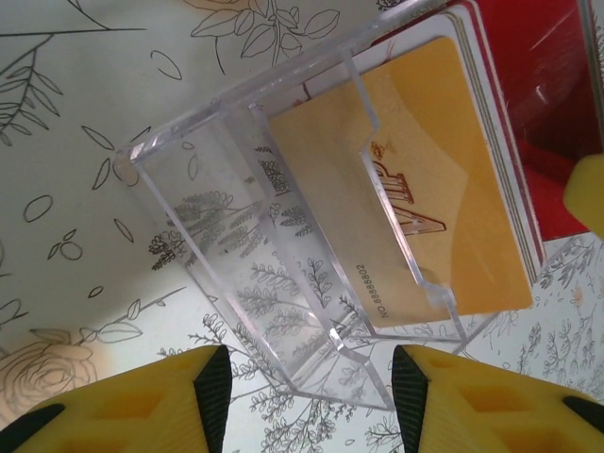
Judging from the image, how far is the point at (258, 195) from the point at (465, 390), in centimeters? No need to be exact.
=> It comes to 9 centimeters.
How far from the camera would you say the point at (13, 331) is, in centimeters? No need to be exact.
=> I'd say 10 centimeters.
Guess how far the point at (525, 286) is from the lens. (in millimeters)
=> 109 millimeters or so.
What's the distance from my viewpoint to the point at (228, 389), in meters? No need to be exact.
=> The point at (228, 389) sits about 0.09 meters away.
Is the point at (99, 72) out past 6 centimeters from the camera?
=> Yes
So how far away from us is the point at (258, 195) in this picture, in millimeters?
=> About 133 millimeters.
